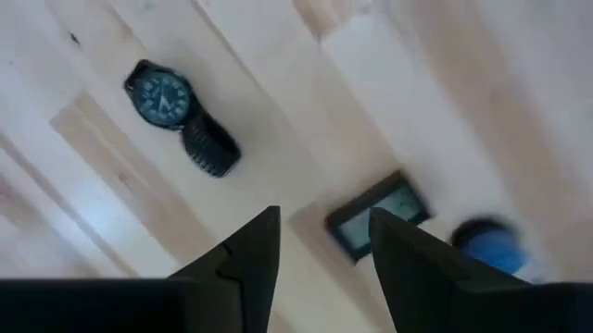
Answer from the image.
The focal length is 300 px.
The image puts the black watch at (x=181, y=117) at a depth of 182 millimeters.
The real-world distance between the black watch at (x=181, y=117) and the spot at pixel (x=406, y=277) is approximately 155 millimeters.
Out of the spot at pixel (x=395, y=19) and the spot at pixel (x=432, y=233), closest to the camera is the spot at pixel (x=395, y=19).
